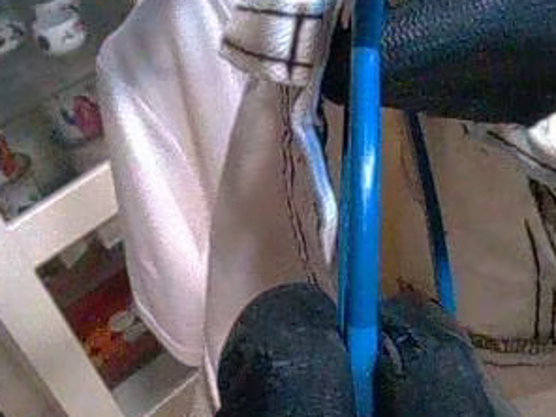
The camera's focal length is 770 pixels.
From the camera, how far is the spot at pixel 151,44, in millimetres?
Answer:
449
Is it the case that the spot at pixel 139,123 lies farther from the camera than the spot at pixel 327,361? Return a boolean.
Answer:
True
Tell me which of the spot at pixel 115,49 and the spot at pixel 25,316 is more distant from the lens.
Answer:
spot at pixel 25,316
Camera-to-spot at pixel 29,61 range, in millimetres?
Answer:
926
